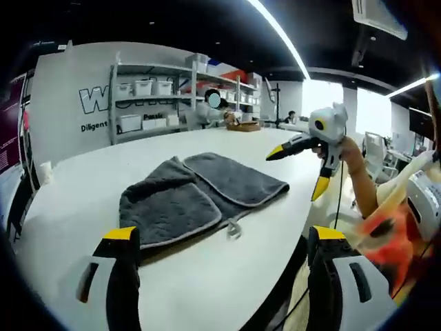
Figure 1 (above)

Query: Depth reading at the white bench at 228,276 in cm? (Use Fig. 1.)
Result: The white bench at 228,276 has a depth from the camera of 14.6 centimetres.
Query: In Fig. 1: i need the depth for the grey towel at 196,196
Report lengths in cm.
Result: The grey towel at 196,196 lies at roughly 29.9 centimetres from the camera.
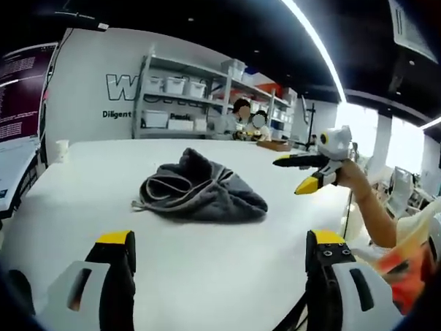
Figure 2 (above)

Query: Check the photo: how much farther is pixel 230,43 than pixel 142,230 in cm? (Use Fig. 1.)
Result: With pixel 142,230 set to zero depth, pixel 230,43 sits at 244.7 centimetres.
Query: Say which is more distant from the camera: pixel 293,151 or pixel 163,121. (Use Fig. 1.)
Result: When pixel 293,151 and pixel 163,121 are compared by camera distance, the farther is pixel 163,121.
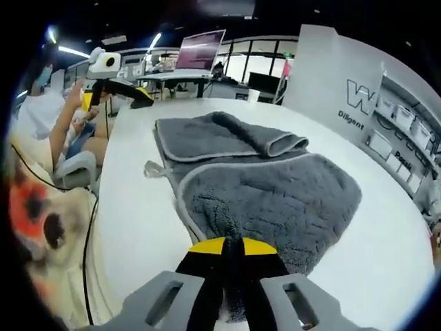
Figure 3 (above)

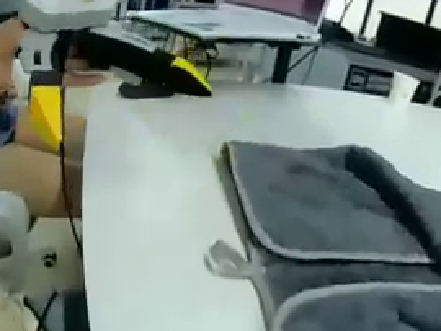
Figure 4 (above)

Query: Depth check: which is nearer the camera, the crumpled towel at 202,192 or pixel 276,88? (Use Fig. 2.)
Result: Weighing the crumpled towel at 202,192 against pixel 276,88 for camera distance, the nearer is the crumpled towel at 202,192.
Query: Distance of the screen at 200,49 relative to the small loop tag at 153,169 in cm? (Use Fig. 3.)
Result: The distance from the small loop tag at 153,169 to the screen at 200,49 is 67.9 centimetres.
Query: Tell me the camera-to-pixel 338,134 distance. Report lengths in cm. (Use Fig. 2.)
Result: From the lens, pixel 338,134 is about 25.1 centimetres away.
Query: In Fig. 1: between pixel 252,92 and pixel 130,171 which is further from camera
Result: Depth comparison of pixel 252,92 and pixel 130,171: the farther is pixel 252,92.
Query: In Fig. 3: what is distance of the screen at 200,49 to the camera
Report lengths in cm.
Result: Along the camera's viewing axis, the screen at 200,49 is 52.2 centimetres out.
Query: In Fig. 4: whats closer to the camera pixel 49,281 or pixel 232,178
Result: Comparing pixel 49,281 and pixel 232,178, the smaller distance from the camera belongs to pixel 232,178.
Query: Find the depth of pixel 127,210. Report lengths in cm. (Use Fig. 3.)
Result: From the lens, pixel 127,210 is about 13.2 centimetres away.
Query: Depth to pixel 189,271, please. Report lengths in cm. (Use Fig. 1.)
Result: Looking through the camera, pixel 189,271 is about 15.0 centimetres away.
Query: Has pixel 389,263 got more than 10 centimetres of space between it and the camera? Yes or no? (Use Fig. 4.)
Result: Yes.
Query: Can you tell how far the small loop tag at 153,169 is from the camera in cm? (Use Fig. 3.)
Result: In camera coordinates, the small loop tag at 153,169 has a depth of 19.6 centimetres.
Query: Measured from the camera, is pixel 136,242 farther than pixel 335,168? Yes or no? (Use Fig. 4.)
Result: No.
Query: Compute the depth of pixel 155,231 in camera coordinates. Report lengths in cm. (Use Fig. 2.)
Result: Pixel 155,231 has a depth from the camera of 23.5 centimetres.
